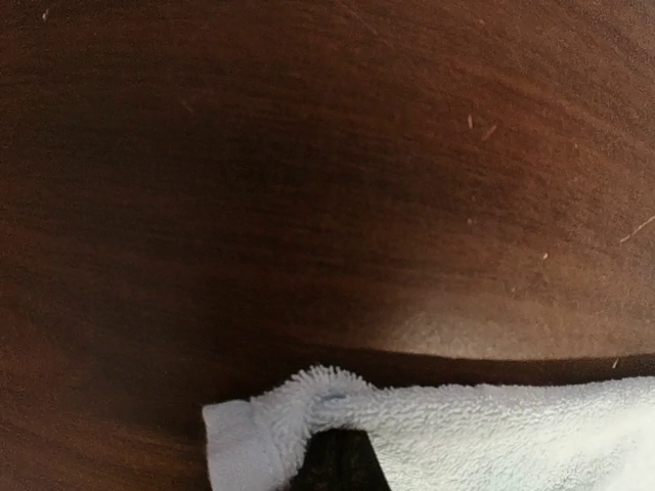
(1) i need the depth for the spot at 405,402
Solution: 9.1 centimeters
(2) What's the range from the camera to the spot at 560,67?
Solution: 7.4 centimeters
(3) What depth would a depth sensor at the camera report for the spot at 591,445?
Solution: 11.1 centimeters
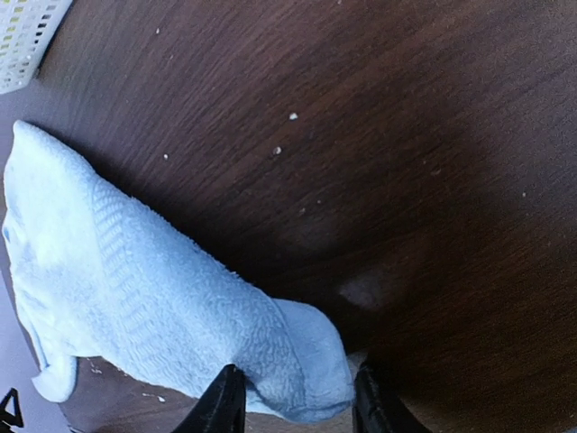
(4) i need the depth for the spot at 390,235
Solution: 8.3 centimeters
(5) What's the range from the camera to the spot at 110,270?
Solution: 11.0 centimeters
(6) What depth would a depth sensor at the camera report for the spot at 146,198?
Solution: 13.1 centimeters
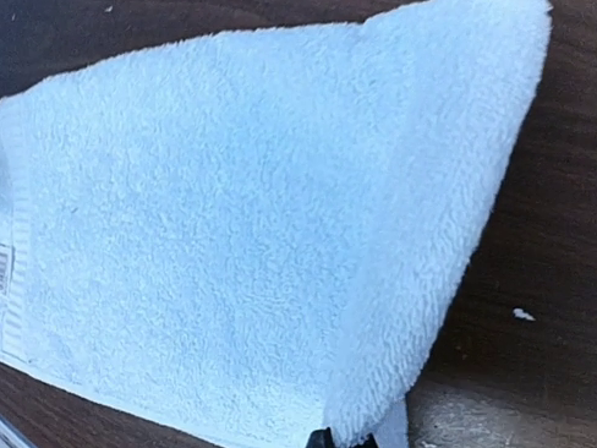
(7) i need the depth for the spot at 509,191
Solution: 14.0 centimeters
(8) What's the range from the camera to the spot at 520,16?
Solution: 10.1 centimeters
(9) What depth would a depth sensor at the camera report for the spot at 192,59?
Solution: 16.2 centimeters
